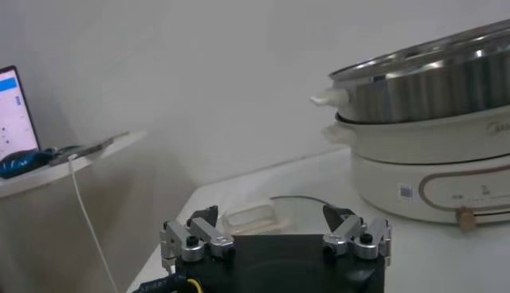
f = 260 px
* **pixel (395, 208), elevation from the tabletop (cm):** 2.4
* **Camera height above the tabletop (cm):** 24.2
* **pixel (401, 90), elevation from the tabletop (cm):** 18.6
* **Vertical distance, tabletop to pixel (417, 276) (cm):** 0.0
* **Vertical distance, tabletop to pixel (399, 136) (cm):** 13.1
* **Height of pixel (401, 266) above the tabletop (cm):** 0.0
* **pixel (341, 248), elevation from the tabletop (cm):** 15.8
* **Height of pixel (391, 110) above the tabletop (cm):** 16.4
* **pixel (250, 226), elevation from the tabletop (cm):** 3.7
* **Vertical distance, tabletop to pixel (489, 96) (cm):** 16.1
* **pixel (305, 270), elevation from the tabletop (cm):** 16.0
